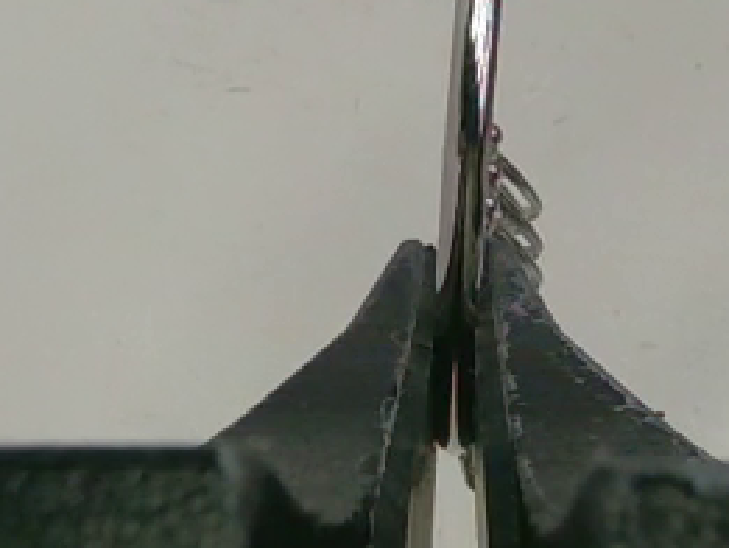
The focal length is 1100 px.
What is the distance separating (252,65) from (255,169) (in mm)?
70

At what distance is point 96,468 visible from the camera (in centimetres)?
3.7

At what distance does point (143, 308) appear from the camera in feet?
1.76

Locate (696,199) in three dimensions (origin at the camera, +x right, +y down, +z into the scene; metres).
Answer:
(0.154, -0.034, 0.495)

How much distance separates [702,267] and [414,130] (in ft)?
0.53

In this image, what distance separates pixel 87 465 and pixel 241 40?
1.937 feet

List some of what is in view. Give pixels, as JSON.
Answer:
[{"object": "keyring", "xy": [479, 12]}]

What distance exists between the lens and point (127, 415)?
0.51m

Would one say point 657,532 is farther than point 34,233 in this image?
No

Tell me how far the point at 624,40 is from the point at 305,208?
184 mm

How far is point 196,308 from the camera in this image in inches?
20.84

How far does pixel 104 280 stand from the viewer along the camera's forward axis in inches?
21.60

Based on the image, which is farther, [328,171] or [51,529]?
[328,171]

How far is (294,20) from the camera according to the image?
0.61 meters

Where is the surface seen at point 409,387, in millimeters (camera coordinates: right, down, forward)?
(4, 9, 95)

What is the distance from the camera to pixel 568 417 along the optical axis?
3.44 inches

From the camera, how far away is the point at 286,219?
542 mm
